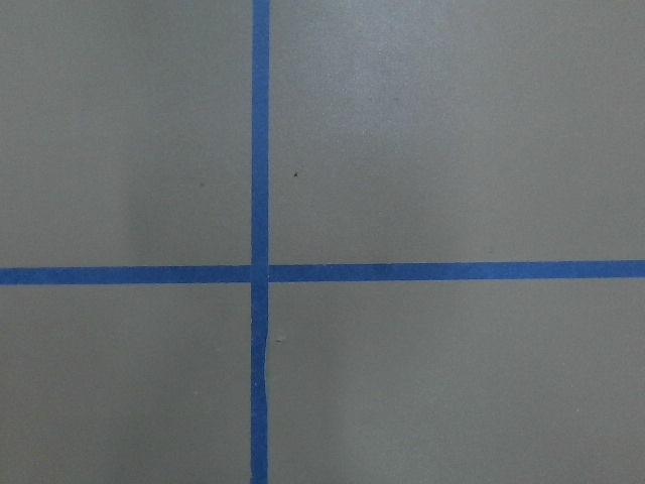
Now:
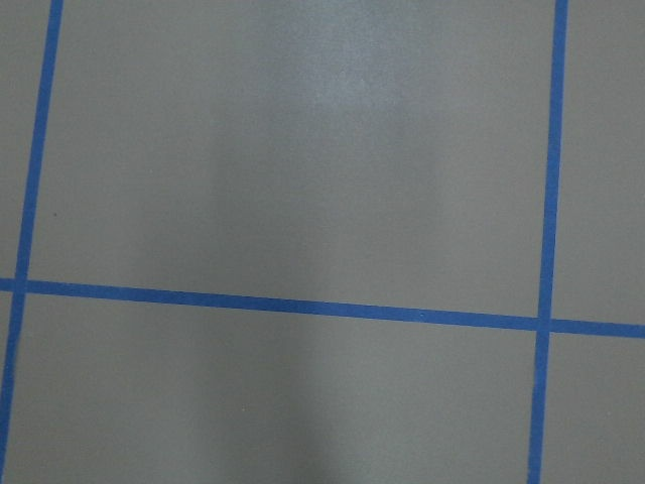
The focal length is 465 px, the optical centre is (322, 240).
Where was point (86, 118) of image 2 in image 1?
[318, 46]
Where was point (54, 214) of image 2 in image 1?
[291, 176]
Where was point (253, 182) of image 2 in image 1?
[547, 112]
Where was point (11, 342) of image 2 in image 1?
[252, 349]
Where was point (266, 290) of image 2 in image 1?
[580, 252]
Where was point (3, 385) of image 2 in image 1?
[247, 408]
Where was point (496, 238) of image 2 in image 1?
out of view
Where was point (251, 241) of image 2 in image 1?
[553, 189]
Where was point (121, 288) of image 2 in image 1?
[391, 266]
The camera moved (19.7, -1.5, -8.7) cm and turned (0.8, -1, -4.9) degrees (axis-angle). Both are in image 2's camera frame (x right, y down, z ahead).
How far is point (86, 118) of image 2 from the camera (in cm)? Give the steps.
In image 1: (318, 46)
Lens distortion: small
With the camera's turn undone = (318, 46) rotated by (-0.8, 1, 4.9) degrees = (342, 54)
Parallax in x = 342 - 86 = 256 px
Pixels from centre = 342 - 322 = 20 px
Depth = (focal length × move right - pixels from centre × move ahead) / parallax = (465 × 19.7 - 20 × (-8.7)) / 256 = (9160.5 - (-174)) / 256 = 9334.5 / 256 = 36.5 cm
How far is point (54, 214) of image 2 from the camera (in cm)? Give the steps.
In image 1: (291, 176)
Lens distortion: small
With the camera's turn undone = (291, 176) rotated by (-0.8, 1, 4.9) degrees = (304, 181)
Parallax in x = 304 - 54 = 250 px
Pixels from centre = 304 - 322 = -18 px
Depth = (focal length × move right - pixels from centre × move ahead) / parallax = (465 × 19.7 - (-18) × (-8.7)) / 250 = (9160.5 - 156.6) / 250 = 9003.9 / 250 = 36.0 cm
